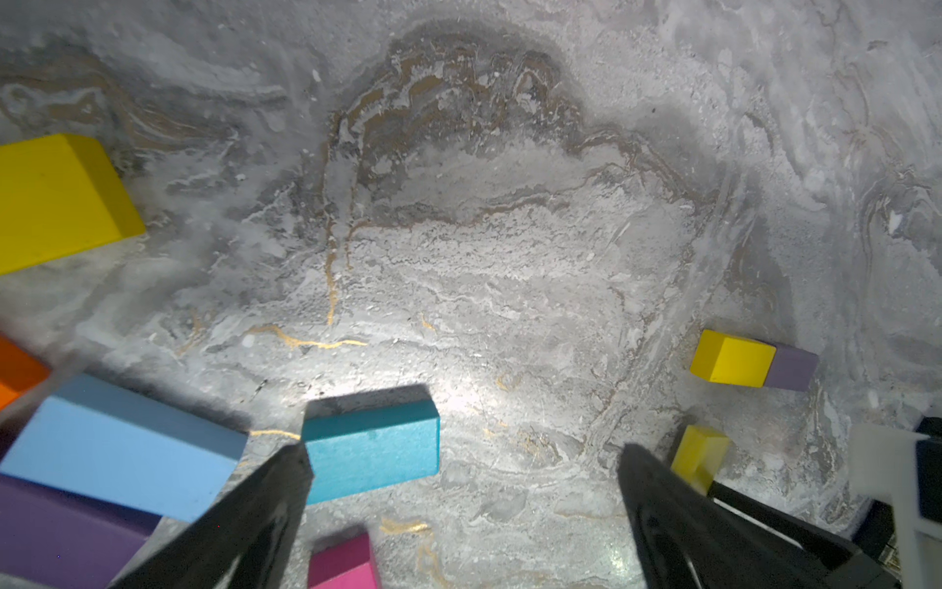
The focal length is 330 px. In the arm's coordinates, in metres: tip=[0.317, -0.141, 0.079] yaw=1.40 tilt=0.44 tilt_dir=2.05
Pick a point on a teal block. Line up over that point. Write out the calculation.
Teal block: at (372, 449)
Going straight down, the gripper lands at: (413, 362)
Offset right in the image ≈ -0.023 m
Offset up in the image ≈ -0.028 m
Image right, in the arm's axes = (cos(yaw), sin(yaw)) = (cos(1.40), sin(1.40)) = (0.170, 0.985)
Image up, in the arm's axes = (-sin(yaw), cos(yaw)) = (-0.985, 0.170)
Move = offset right × image right + offset up × image up = -0.023 × (0.170, 0.985) + (-0.028) × (-0.985, 0.170) = (0.024, -0.027) m
Goal = tip + move = (0.317, -0.141) + (0.024, -0.027) = (0.341, -0.168) m
Length of the move = √(0.024² + (-0.027)²) = 0.036 m
Already lined up (within 0.02 m)? 0.036 ≥ 0.02, so no
